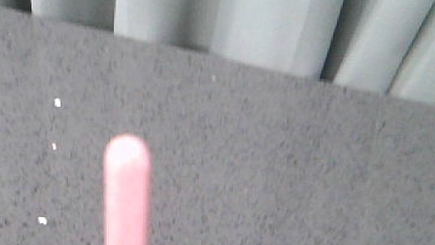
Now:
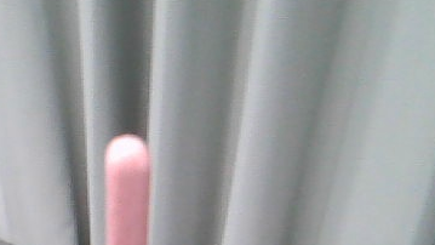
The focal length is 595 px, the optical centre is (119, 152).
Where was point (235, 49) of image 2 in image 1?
out of view
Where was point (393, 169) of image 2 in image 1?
out of view
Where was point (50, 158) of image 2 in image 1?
out of view
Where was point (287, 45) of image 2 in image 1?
out of view
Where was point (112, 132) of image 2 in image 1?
out of view
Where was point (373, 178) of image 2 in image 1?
out of view
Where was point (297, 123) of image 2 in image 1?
out of view
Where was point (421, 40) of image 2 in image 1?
out of view
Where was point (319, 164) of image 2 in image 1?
out of view
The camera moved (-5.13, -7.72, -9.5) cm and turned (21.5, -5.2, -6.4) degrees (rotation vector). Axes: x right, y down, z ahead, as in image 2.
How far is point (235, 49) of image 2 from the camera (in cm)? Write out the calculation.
Same point in image 1: out of view, so can't triangulate
Depth ≈ 54.5 cm
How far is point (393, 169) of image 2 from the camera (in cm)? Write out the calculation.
Same point in image 1: out of view, so can't triangulate
Depth ≈ 49.4 cm
